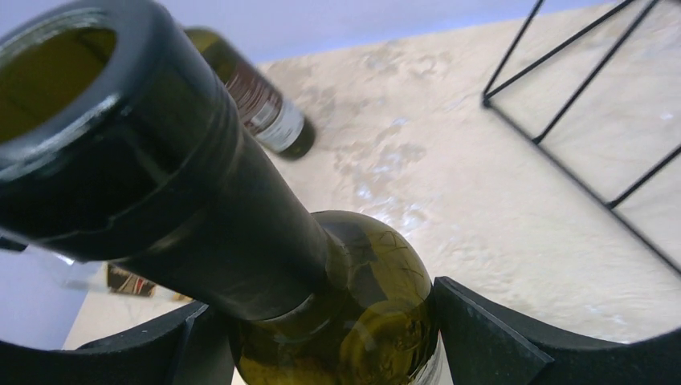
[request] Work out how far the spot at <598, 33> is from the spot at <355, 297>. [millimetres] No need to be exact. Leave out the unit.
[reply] 422
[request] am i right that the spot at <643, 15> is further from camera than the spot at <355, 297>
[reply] yes
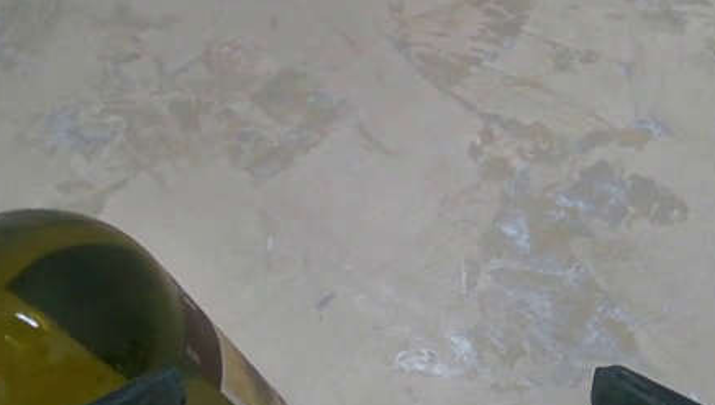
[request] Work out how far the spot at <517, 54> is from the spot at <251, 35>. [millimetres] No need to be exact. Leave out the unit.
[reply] 197
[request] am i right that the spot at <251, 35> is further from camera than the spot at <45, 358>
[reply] yes
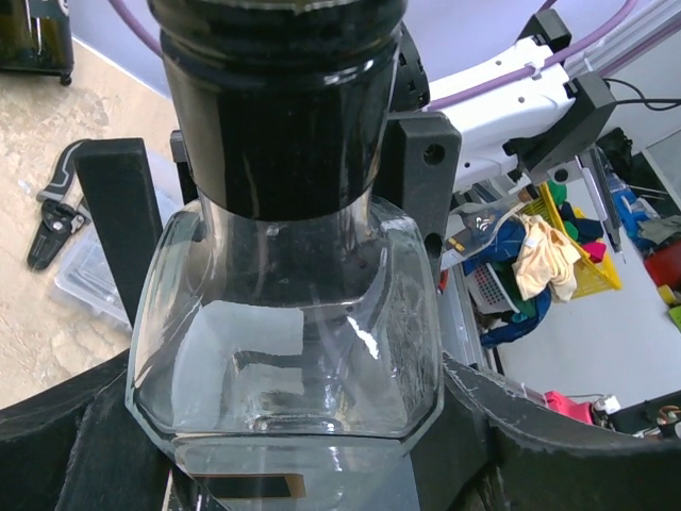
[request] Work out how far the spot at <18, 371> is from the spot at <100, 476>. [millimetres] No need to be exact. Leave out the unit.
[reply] 350
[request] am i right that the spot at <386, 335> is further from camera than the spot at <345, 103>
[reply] yes
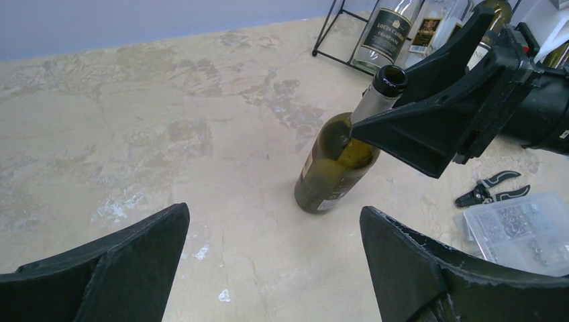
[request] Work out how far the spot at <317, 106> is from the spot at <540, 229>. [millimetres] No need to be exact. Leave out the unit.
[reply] 451
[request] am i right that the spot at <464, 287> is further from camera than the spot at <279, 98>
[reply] no
